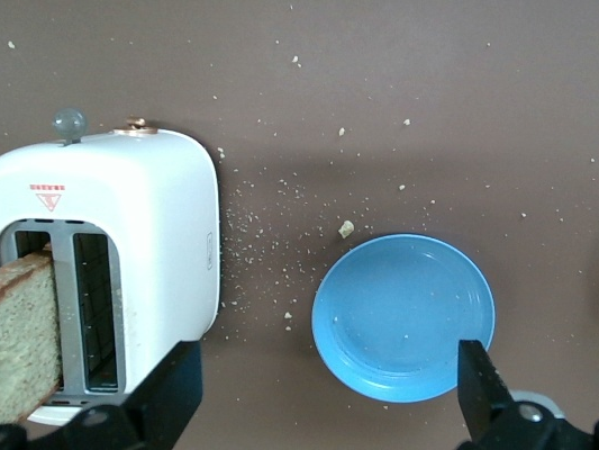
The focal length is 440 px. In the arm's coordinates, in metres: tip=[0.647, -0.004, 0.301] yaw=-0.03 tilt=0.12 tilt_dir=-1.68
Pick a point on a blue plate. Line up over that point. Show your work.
Blue plate: at (396, 306)
Spot straight below the gripper: (352, 182)
Gap right in the image ≈ 0.046 m
Gap up in the image ≈ -0.141 m
Image right, in the arm's axes = (cos(yaw), sin(yaw)) = (cos(-0.03), sin(-0.03)) = (1.000, -0.030)
Image up, in the arm's axes = (-sin(yaw), cos(yaw)) = (0.030, 1.000)
Move = gap right × image right + gap up × image up = 0.046 × (1.000, -0.030) + (-0.141) × (0.030, 1.000) = (0.042, -0.142) m
New position = tip + move = (0.647, -0.004) + (0.042, -0.142) = (0.689, -0.146) m
Length of the move = √(0.042² + (-0.142)²) = 0.148 m
Lined up to begin with (within 0.02 m)? 0.148 ≥ 0.02, so no
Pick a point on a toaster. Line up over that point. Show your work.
Toaster: at (121, 201)
Spot straight below the gripper: (352, 182)
Gap right in the image ≈ -0.159 m
Gap up in the image ≈ 0.022 m (as if seen from straight overhead; perspective puts the point's pixel below the landing spot)
Image right, in the arm's axes = (cos(yaw), sin(yaw)) = (cos(-0.03), sin(-0.03)) = (1.000, -0.030)
Image up, in the arm's axes = (-sin(yaw), cos(yaw)) = (0.030, 1.000)
Move = gap right × image right + gap up × image up = -0.159 × (1.000, -0.030) + 0.022 × (0.030, 1.000) = (-0.158, 0.027) m
New position = tip + move = (0.647, -0.004) + (-0.158, 0.027) = (0.489, 0.023) m
Length of the move = √((-0.158)² + 0.027²) = 0.160 m
Lined up to begin with (within 0.02 m)? 0.160 ≥ 0.02, so no
